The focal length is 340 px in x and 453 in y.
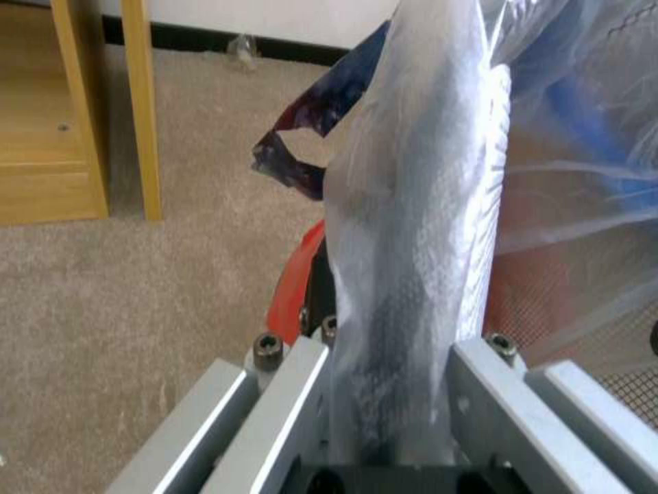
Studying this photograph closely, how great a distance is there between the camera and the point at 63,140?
0.53m

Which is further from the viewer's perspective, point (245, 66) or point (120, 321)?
point (245, 66)

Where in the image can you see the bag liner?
(418,206)

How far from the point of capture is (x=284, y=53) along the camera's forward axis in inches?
41.48

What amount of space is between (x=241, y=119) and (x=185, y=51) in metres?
0.26

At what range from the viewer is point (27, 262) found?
1.637 feet

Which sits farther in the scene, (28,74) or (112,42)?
(112,42)

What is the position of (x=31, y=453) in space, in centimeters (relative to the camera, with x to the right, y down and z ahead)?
(-35.0, 18.3, 38.9)

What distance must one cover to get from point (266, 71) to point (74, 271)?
681 millimetres

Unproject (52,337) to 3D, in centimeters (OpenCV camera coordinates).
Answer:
(-38.3, 9.5, 45.8)

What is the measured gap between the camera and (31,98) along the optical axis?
0.55 meters

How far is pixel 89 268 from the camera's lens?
0.52 meters

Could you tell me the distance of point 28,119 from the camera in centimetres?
52.7

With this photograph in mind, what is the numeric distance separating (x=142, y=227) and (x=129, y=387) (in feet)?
0.74

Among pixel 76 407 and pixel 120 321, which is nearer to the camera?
pixel 76 407

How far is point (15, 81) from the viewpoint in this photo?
0.56 metres

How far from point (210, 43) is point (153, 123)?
0.53 meters

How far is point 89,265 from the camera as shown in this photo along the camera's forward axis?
52.6 centimetres
